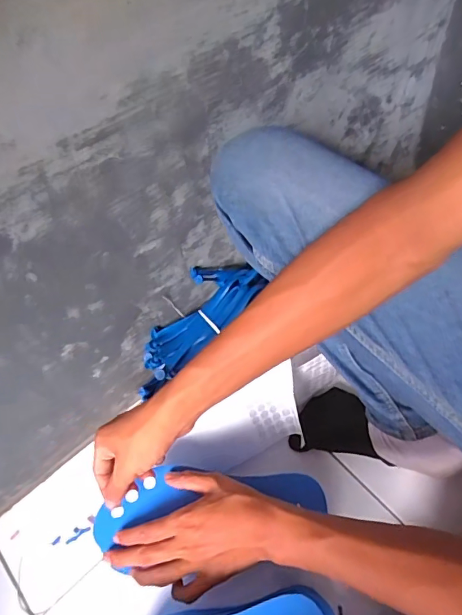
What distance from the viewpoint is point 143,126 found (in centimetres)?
38.3

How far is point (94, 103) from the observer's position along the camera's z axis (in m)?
0.342

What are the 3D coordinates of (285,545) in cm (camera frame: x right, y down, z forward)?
(5.0, 21.5, 41.0)

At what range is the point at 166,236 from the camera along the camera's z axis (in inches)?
19.32

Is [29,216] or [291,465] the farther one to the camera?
[291,465]

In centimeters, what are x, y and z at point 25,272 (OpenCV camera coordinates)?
(-18.1, -3.2, 40.1)

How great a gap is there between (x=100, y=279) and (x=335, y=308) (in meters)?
0.250

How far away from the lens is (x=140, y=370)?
0.630m

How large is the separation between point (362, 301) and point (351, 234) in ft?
0.173

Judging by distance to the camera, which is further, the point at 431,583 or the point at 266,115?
the point at 266,115

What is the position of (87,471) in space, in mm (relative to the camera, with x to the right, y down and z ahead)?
(-195, 223, 626)

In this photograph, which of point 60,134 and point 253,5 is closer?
point 60,134

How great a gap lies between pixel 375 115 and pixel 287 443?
475 mm

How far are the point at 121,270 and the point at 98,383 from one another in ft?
0.575

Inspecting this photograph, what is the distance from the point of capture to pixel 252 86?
435 millimetres

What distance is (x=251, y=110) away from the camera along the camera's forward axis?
1.484 feet

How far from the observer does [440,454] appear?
1.701 feet

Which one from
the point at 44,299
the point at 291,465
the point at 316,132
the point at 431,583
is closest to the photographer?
the point at 431,583

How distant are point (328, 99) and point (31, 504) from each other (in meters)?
0.645

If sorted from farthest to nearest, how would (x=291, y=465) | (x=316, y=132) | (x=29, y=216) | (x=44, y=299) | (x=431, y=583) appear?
(x=291, y=465)
(x=316, y=132)
(x=44, y=299)
(x=29, y=216)
(x=431, y=583)

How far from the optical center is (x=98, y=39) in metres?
0.317

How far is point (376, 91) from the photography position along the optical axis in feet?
1.897

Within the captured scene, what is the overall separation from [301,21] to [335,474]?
20.97 inches
